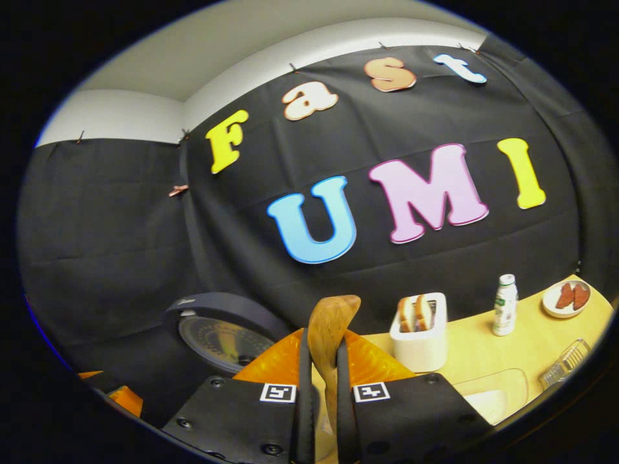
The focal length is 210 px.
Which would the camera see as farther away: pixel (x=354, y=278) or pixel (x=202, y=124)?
Of pixel (x=354, y=278) and pixel (x=202, y=124), the more remote from the camera is pixel (x=202, y=124).
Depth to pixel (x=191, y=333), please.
The z-distance from the camera to pixel (x=191, y=333) is 26.4cm.
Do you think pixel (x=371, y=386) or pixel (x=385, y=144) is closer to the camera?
Weighing pixel (x=371, y=386) against pixel (x=385, y=144) for camera distance, the nearer is pixel (x=371, y=386).
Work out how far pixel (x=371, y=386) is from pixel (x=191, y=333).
A straight line from pixel (x=371, y=386) to pixel (x=191, y=333) would be 32.6cm long.
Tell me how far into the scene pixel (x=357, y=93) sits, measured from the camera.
Pixel (x=357, y=93) lies at roughly 64.9cm from the camera.
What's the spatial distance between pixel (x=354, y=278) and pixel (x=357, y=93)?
The distance of pixel (x=354, y=278) from pixel (x=357, y=93) is about 84.2cm.
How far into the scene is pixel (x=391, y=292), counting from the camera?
The z-distance from the camera to pixel (x=391, y=292) is 65.6cm.
